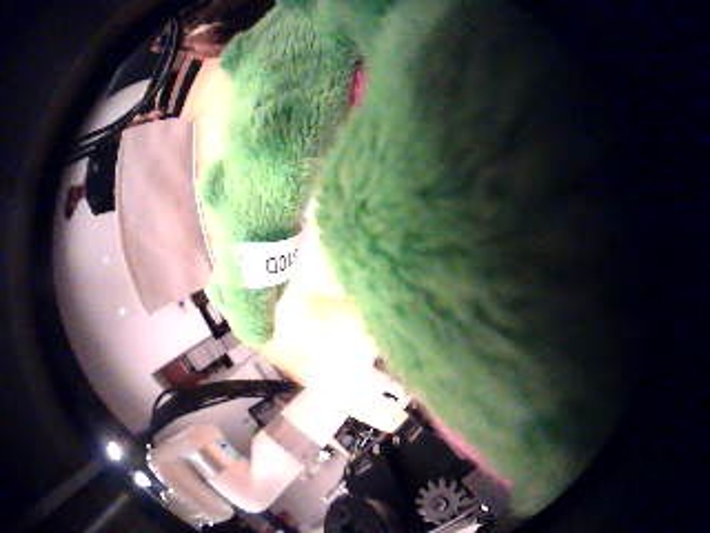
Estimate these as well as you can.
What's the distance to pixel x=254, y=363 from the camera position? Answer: About 2734 mm.
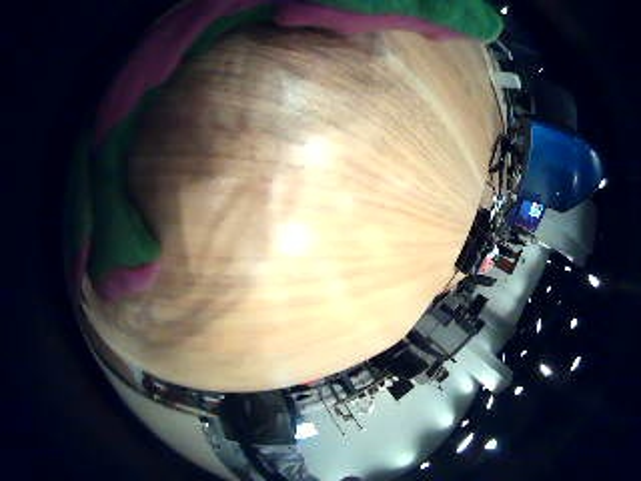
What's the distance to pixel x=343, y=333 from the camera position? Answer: About 111 mm.
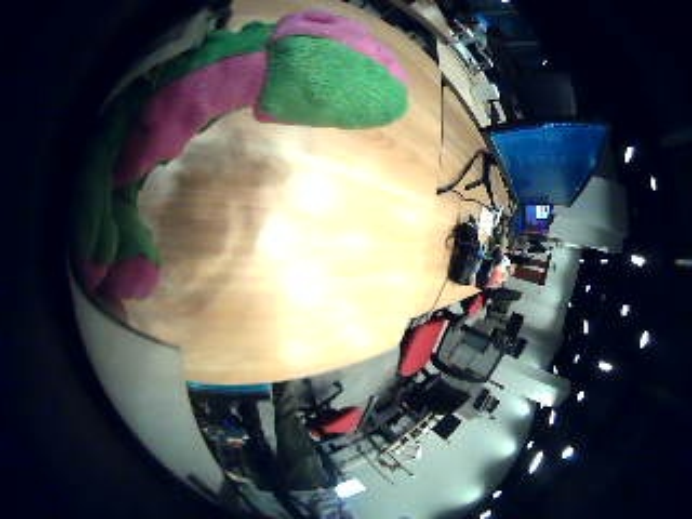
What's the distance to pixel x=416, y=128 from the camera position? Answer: About 259 mm.
